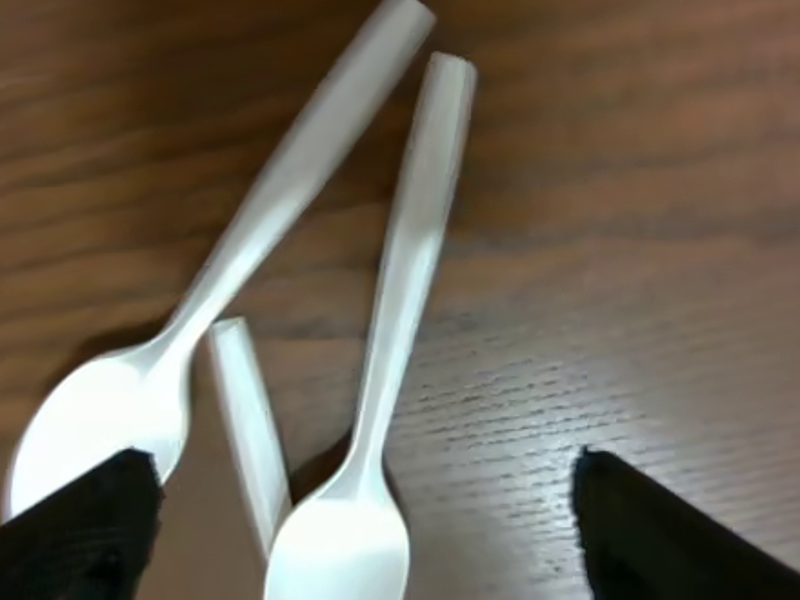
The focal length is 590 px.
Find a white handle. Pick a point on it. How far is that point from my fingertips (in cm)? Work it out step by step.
Where the fingertips would meet: pixel (351, 483), depth: about 9.5 cm
White handle: pixel (430, 173), depth: about 14.0 cm
Forward = object depth - fingertip depth = 14.0 - 9.5 = 4.5 cm
Right of the fingertips: about 1.8 cm
Down from the fingertips: about -5.7 cm
Distance = sqrt(forward^2 + right^2 + down^2) = sqrt(4.5^2 + 1.8^2 + (-5.7)^2) = 7.5 cm
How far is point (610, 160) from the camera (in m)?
0.137
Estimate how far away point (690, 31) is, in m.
0.129
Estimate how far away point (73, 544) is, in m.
0.071
